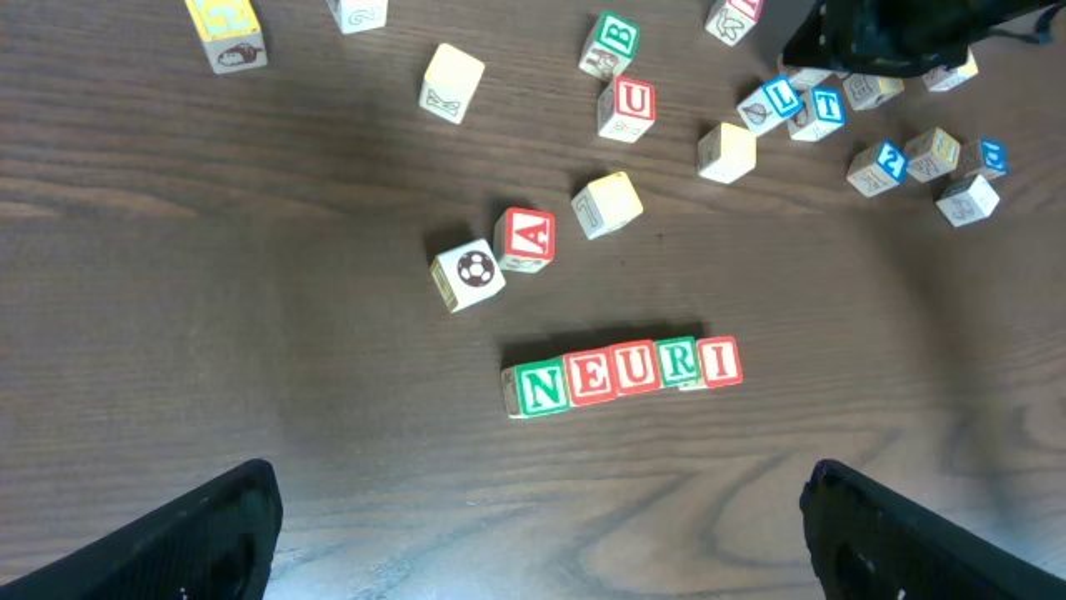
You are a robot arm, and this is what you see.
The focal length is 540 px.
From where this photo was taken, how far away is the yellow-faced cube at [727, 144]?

It's about 38.5 centimeters away.

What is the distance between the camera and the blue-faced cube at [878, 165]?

Around 43.5 centimeters.

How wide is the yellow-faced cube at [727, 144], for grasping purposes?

Best guess: 4.0 centimeters.

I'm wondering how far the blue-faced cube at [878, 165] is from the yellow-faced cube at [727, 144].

About 15.0 centimeters apart.

